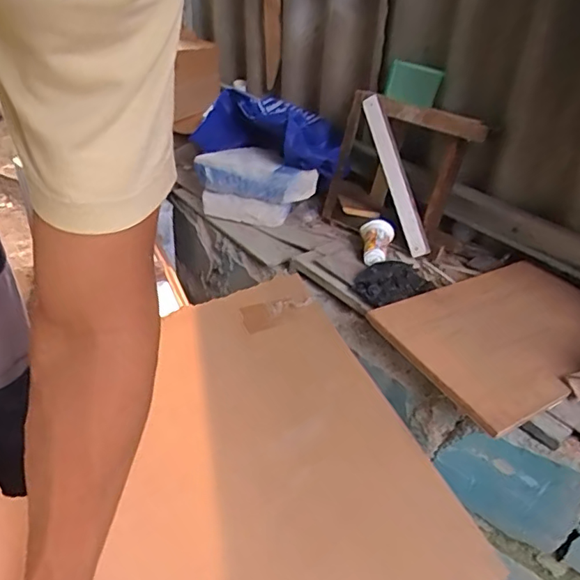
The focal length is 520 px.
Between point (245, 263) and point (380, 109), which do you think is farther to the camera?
point (245, 263)

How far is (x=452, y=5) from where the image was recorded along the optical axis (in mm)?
1046

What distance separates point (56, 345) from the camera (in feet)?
1.016

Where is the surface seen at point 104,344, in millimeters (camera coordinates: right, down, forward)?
(-108, 32, 302)

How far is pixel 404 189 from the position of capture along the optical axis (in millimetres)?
1098

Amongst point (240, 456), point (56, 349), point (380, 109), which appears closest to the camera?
point (56, 349)

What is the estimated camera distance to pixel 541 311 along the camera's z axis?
102.2 cm

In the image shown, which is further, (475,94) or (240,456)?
(475,94)

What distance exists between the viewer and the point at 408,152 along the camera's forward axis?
47.68 inches

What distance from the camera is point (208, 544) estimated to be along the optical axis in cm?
51.3

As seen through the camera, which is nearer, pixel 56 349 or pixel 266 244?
pixel 56 349

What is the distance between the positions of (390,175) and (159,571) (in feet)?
2.823

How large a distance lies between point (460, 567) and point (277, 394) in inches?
13.55

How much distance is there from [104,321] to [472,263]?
1.026 m

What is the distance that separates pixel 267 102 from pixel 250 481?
0.873 m

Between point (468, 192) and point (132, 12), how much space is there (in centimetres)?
109.2

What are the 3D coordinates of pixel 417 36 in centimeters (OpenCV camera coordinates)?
(28.1, -55.9, 114.5)

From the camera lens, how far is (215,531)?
1.727 ft

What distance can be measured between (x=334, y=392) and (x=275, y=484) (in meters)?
0.208

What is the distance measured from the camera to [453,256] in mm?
1180

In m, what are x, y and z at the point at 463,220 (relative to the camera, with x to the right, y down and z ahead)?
(0.401, -0.160, 1.200)

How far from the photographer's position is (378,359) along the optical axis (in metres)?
0.942

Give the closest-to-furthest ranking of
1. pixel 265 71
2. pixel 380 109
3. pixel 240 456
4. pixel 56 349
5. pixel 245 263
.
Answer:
pixel 56 349
pixel 240 456
pixel 380 109
pixel 245 263
pixel 265 71
